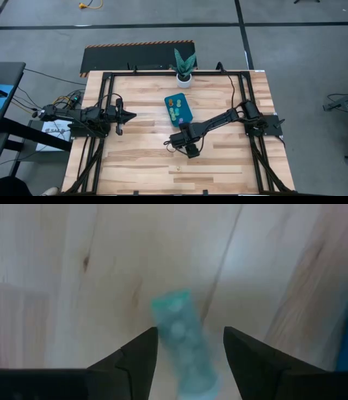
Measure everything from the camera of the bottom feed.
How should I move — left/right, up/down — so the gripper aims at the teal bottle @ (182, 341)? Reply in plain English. Adjust 5 millimetres left and 8 millimetres down.
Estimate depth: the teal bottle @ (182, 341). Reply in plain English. About 114 millimetres.
